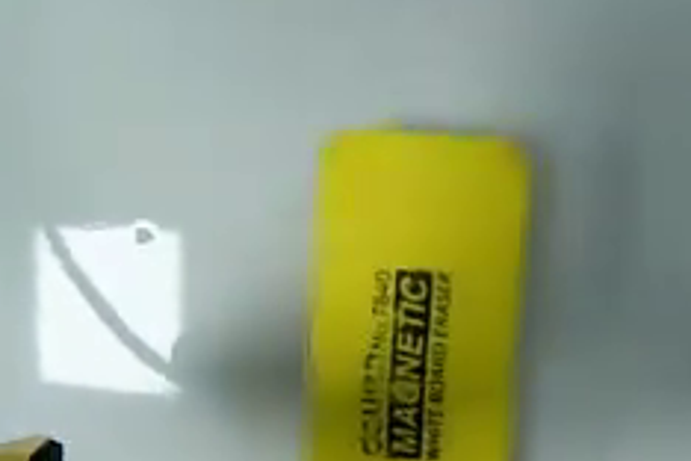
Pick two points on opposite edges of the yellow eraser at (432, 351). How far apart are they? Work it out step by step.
True span ≈ 4.7 cm
Edge pixels: (312, 344), (512, 357)
Span in pixels = √((512 - 312)² + (357 - 344)²) = 200 px
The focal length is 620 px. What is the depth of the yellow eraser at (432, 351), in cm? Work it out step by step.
Depth = focal length · true span / span in pixels = 620 · 4.7 / 200 = 14.6 cm
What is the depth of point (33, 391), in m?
0.155
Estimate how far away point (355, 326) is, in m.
0.139
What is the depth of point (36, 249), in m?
0.158
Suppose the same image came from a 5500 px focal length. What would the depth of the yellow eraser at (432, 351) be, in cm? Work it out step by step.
Depth = focal length · true span / span in pixels = 5500 · 4.7 / 200 = 129.2 cm
